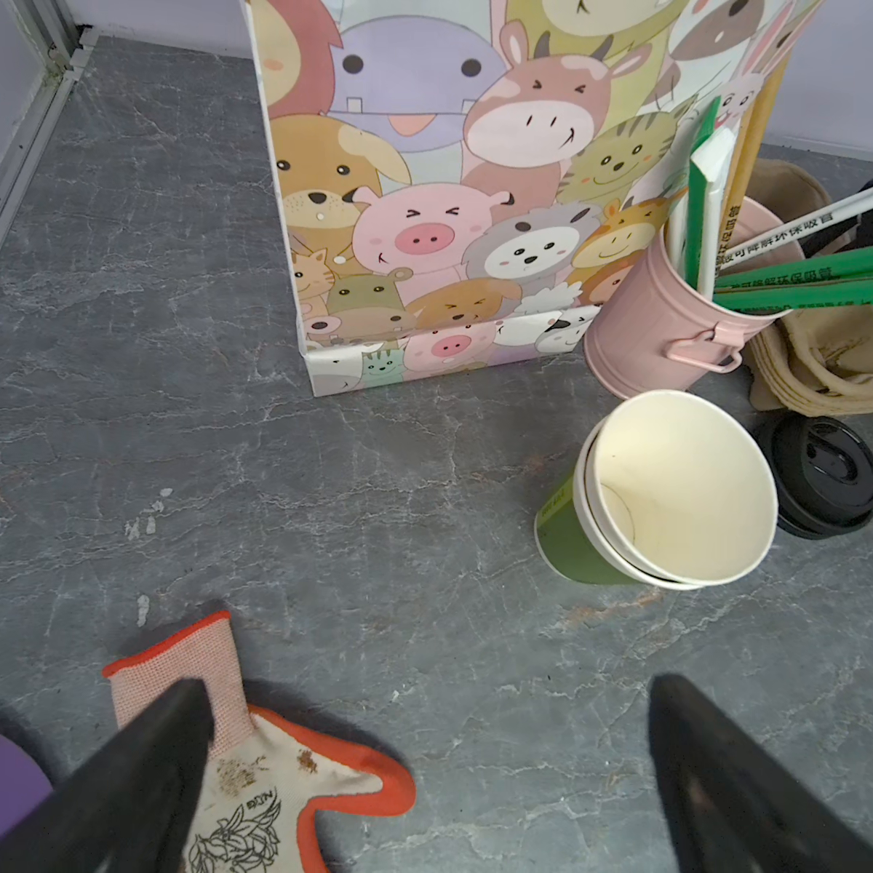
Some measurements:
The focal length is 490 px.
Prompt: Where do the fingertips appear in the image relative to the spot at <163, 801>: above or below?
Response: above

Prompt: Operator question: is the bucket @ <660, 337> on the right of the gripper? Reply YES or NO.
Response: YES

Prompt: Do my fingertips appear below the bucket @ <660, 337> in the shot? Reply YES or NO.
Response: YES

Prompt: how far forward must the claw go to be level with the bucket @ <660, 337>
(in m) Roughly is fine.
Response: 0.25

